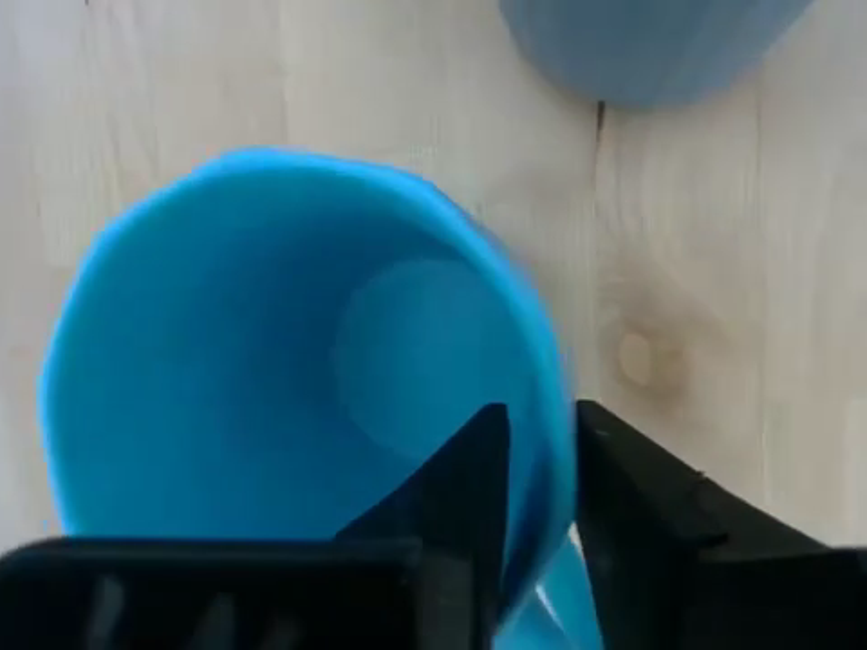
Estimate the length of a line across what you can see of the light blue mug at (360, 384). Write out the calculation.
True size ≈ 8.1 cm
Opposite edges: (65, 308), (573, 439)
Size in the image = √((573 - 65)² + (439 - 308)²) = 525 px
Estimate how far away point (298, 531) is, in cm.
13.2
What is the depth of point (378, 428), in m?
0.17
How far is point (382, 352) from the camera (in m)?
0.17
